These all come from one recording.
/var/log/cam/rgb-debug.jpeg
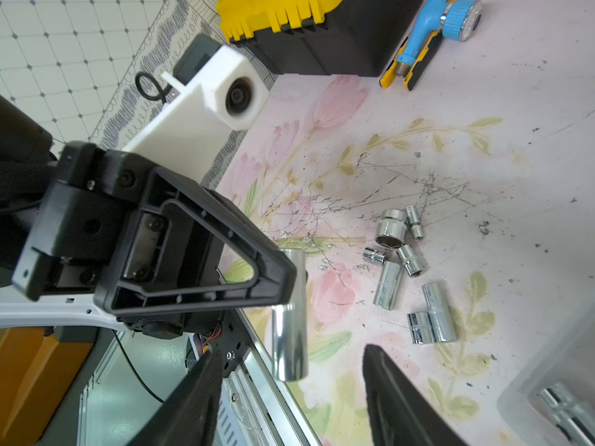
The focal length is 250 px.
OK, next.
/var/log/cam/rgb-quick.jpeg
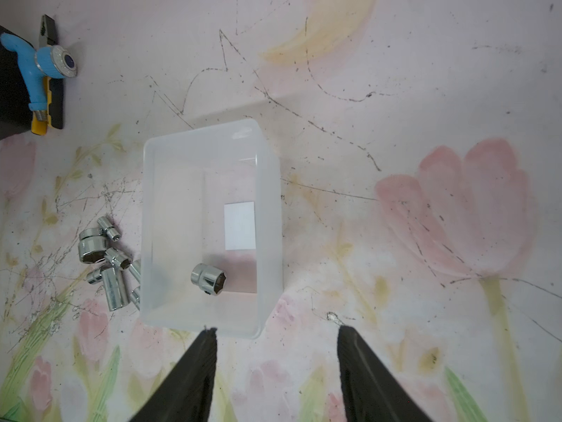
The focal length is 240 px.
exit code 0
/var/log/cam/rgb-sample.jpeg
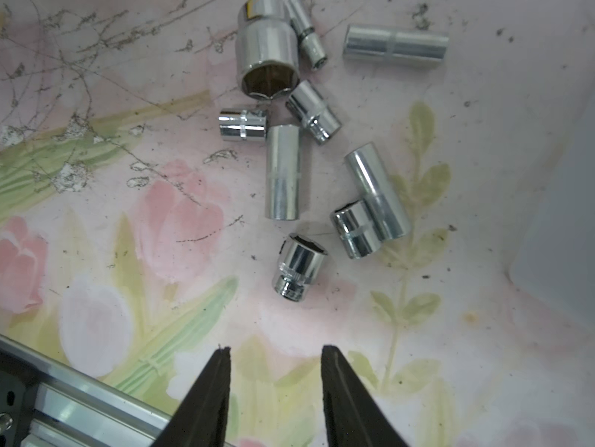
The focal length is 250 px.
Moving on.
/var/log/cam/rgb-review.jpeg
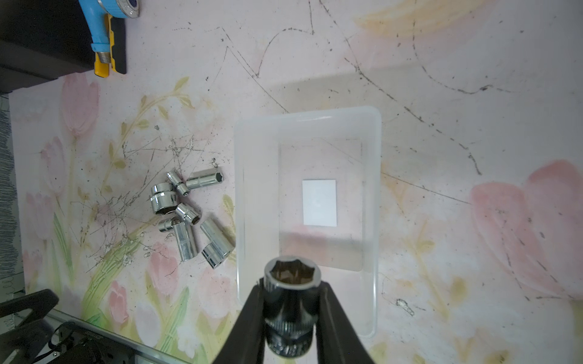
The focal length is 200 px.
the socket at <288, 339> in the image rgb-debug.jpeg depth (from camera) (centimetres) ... 10.0
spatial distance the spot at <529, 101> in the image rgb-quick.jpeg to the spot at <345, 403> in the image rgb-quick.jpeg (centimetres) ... 23.4
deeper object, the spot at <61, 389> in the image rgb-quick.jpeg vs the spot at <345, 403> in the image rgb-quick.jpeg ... spot at <61, 389> in the image rgb-quick.jpeg
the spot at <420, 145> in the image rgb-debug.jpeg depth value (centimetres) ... 31.3
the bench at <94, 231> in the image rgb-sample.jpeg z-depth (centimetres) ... 15.6
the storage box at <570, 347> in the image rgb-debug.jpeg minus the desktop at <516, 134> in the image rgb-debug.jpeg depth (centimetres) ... -6.5
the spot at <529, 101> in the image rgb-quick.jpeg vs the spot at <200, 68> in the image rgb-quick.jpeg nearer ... spot at <529, 101> in the image rgb-quick.jpeg
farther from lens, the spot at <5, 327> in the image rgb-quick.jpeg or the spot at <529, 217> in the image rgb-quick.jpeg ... spot at <5, 327> in the image rgb-quick.jpeg
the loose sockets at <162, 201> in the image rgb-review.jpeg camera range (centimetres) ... 25.8
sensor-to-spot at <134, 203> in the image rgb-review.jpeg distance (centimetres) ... 31.7
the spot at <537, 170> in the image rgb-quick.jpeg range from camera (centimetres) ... 17.6
